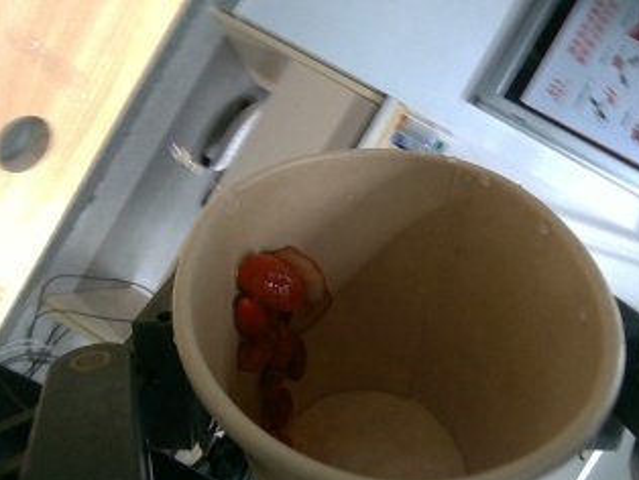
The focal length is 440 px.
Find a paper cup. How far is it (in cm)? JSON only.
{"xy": [456, 389], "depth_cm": 13.1}
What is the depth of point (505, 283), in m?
0.097
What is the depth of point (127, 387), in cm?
6.1
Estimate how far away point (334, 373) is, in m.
0.152
